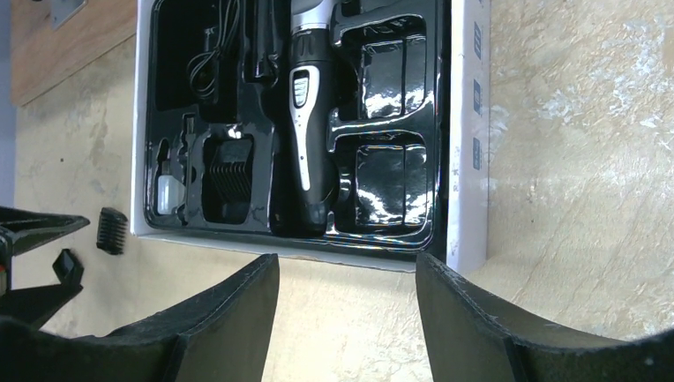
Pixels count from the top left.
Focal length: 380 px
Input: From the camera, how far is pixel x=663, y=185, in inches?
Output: 6.8
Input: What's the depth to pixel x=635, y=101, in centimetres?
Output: 18.1
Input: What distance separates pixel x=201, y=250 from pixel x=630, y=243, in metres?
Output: 0.331
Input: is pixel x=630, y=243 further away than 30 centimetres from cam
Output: no
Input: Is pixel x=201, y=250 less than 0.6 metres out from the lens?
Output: yes
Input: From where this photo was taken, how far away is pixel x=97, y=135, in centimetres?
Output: 49.0
